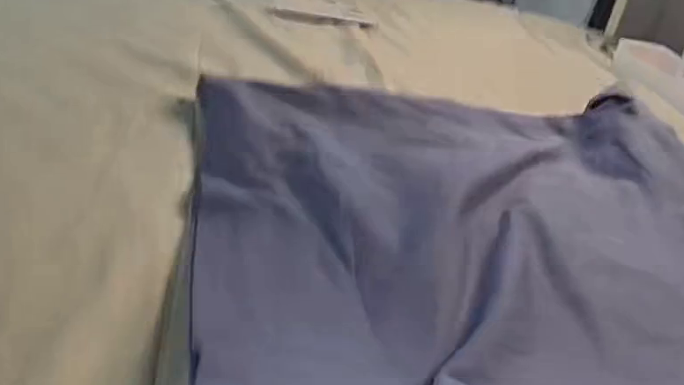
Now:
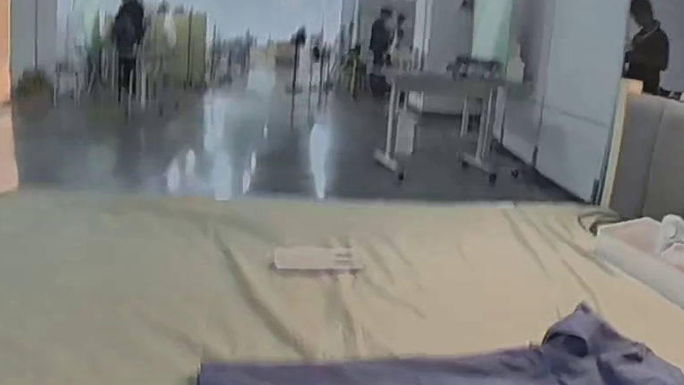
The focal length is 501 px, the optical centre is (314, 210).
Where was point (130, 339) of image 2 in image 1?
[102, 60]
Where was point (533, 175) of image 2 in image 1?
hidden
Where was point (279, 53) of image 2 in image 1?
out of view
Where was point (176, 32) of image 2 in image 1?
out of view
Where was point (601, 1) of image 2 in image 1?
out of view
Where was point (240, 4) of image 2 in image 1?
out of view
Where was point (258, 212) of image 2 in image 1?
out of view
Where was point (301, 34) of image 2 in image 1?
out of view
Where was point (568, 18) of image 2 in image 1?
out of view
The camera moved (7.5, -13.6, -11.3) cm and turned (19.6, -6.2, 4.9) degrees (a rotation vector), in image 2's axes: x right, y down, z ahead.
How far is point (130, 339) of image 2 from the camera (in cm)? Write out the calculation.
Same point in image 1: (102, 60)
Lens distortion: too large to triangulate
Depth ≈ 61.6 cm
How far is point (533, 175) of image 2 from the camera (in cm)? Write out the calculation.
Same point in image 1: hidden, so can't triangulate
Depth ≈ 375.6 cm
